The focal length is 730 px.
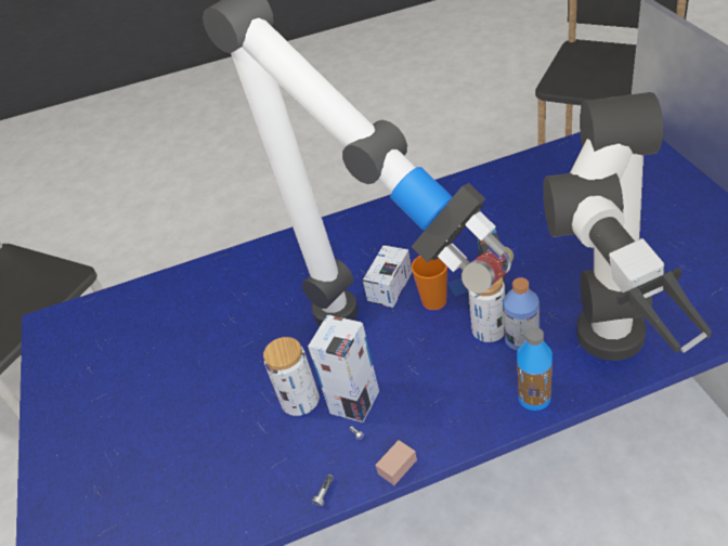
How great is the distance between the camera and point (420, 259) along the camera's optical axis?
152.5cm

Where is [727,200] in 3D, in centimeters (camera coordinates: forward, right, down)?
(164.6, 84.7, -16.8)

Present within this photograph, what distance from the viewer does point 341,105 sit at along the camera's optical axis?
3.785ft

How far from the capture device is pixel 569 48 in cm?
269.6

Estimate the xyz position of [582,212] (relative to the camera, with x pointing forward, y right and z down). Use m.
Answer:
(1.112, 0.339, -0.093)

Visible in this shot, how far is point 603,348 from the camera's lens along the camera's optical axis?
4.465ft

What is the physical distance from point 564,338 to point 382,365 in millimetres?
369

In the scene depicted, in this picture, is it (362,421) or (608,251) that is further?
(362,421)

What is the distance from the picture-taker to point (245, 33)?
1134 mm

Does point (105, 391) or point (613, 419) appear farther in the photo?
point (613, 419)

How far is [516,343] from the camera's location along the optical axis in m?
1.423

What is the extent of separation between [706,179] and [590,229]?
0.789m

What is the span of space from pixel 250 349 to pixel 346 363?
369 mm

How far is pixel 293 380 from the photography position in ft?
4.378

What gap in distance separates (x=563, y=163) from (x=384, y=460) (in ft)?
3.170

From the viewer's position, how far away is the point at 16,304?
2.126 m
